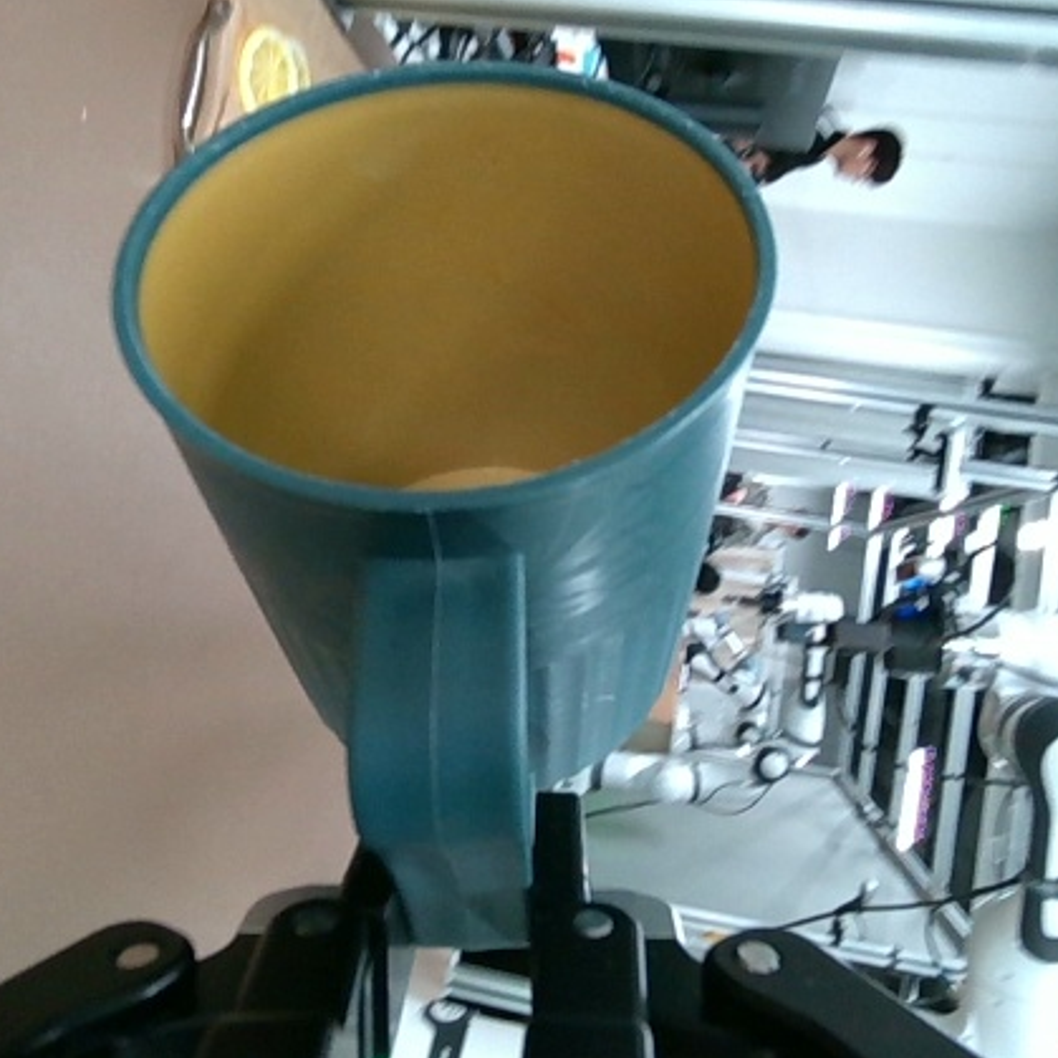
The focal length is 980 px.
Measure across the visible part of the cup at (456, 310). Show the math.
Actual size ≈ 10.4 cm
Endpoints: (349, 79), (645, 713)
Size in the image = √((645 - 349)² + (713 - 79)²) = 700 px
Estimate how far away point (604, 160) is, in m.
0.153
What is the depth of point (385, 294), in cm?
16.8
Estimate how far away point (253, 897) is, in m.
0.822
